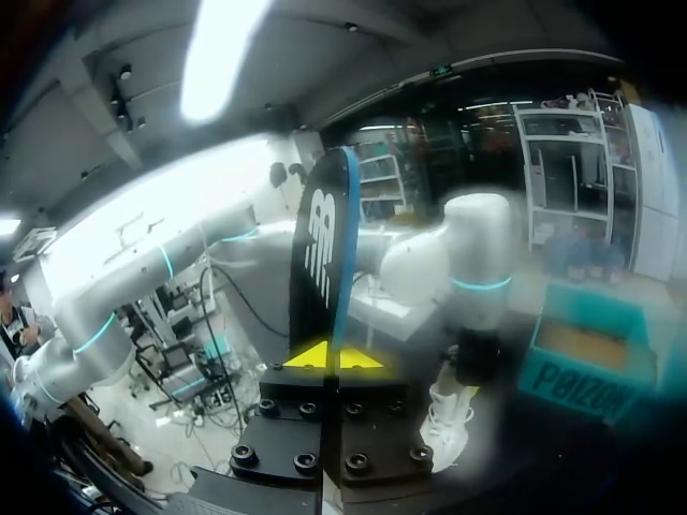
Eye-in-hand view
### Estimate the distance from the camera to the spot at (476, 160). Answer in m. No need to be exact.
About 3.0 m.

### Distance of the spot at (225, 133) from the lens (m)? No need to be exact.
About 3.8 m.

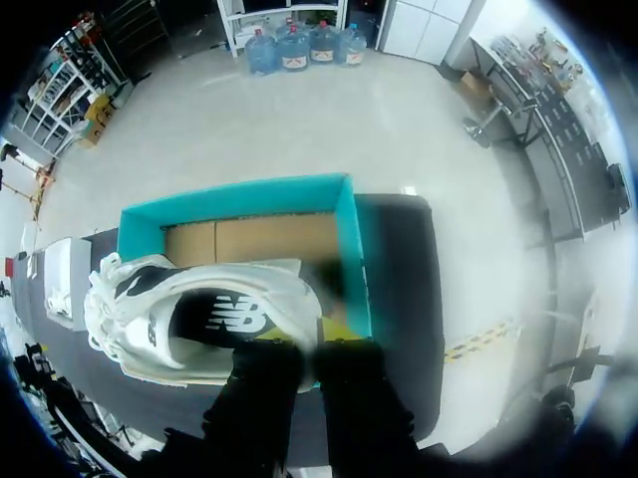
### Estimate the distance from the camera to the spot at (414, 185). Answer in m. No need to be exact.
About 1.3 m.

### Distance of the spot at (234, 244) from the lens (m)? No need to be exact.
About 0.4 m.

